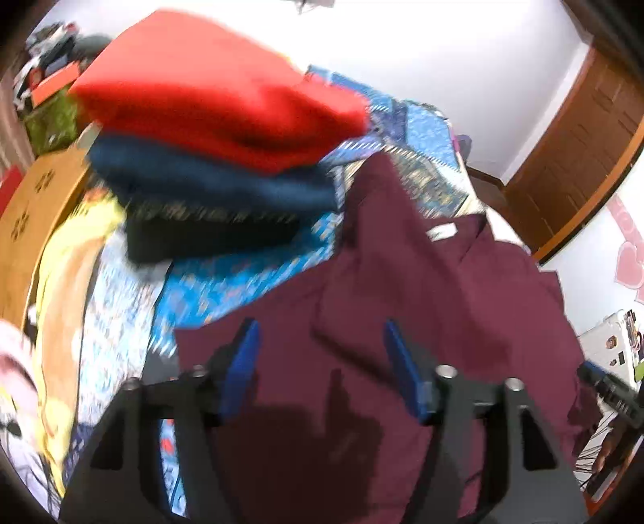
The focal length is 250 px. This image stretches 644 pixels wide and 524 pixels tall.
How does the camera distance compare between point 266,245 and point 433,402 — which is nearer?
point 433,402

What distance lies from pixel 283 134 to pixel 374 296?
0.539ft

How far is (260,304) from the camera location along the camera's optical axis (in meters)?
0.250

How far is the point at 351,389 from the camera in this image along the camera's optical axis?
0.179m

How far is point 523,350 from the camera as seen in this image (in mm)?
191

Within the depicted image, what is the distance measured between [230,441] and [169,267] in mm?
212

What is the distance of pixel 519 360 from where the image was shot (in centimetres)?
18.3

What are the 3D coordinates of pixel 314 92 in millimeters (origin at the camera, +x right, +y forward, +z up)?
(-6, 150, 122)

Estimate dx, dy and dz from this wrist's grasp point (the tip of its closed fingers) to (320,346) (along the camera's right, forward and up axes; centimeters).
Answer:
(-0.2, 7.8, -4.1)

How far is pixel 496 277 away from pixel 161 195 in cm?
37.8

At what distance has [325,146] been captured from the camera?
0.201 meters

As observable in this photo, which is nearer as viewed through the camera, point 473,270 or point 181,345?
point 181,345

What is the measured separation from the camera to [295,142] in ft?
0.575

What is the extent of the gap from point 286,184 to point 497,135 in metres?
2.073

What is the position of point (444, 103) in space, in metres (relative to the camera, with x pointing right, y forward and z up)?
(0.782, 1.226, 1.014)

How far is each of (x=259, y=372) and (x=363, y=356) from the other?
91 millimetres

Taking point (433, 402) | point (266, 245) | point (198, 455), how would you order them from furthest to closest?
point (266, 245), point (433, 402), point (198, 455)

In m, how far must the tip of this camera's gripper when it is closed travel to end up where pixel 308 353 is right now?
0.088

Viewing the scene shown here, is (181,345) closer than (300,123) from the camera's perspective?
No

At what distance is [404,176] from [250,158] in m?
0.247

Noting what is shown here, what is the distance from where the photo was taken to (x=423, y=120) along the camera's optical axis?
2.002 feet

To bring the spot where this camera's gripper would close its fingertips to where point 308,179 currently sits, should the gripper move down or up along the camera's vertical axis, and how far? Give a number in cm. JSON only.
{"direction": "up", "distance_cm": 10.9}

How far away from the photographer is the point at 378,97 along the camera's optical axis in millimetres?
565

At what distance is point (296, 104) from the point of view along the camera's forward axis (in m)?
0.146

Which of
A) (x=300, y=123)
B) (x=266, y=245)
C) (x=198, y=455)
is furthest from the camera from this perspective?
(x=266, y=245)

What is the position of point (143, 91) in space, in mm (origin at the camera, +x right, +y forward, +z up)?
(-108, 91, 101)

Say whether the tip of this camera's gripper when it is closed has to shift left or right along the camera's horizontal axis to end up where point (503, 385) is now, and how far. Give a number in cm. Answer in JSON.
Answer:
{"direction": "right", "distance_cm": 6.2}
